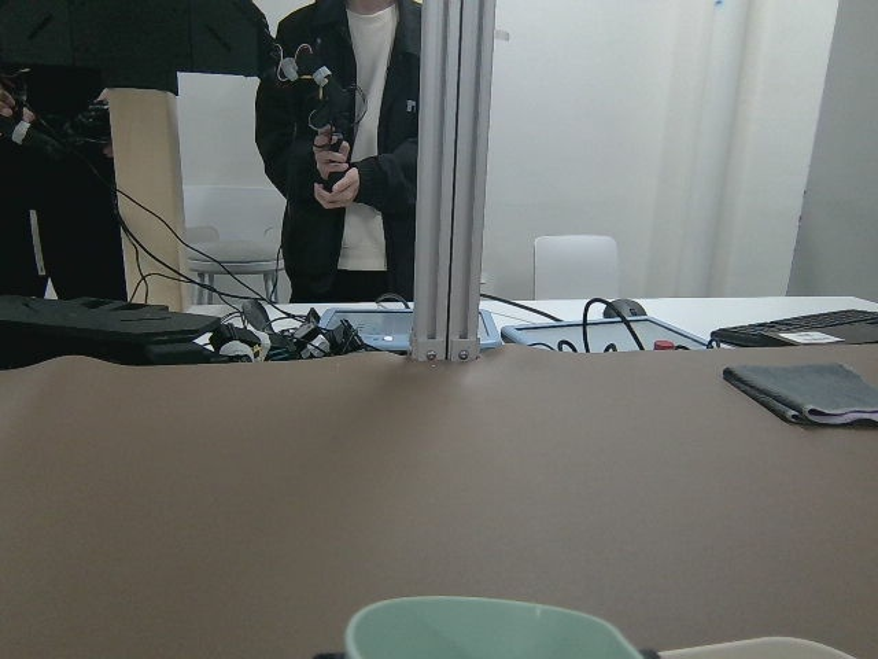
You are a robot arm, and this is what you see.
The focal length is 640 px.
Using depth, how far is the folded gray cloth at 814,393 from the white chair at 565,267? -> 174.9cm.
